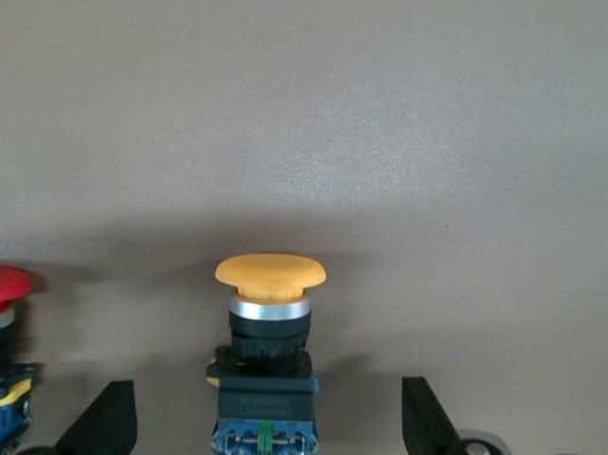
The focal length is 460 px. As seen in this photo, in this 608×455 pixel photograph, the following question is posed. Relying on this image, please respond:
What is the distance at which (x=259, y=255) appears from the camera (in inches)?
7.00

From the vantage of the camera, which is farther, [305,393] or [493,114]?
[493,114]

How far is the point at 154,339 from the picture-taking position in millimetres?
184

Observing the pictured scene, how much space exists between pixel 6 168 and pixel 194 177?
2.93 inches

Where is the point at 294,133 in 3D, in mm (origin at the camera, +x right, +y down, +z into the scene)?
(-4, -38, 182)

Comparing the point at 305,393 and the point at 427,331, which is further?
the point at 427,331

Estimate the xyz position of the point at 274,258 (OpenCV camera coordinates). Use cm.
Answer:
(-1.1, 1.2, 17.3)

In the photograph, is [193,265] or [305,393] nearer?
[305,393]

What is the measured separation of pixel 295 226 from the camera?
18.4cm

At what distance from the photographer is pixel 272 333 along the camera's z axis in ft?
0.531

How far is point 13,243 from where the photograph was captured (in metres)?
0.179

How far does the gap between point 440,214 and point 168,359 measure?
0.126m

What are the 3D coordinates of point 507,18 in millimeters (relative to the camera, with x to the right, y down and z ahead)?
(83, -86, 184)

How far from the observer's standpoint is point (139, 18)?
0.177m

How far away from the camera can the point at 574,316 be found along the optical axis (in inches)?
7.55

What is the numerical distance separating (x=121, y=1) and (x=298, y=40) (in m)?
0.071

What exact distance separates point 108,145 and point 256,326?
93 mm

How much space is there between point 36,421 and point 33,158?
0.106 m

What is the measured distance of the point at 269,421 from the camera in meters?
0.161

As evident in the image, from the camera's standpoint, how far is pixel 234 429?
0.161 m

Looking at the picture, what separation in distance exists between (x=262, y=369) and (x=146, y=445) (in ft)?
0.215
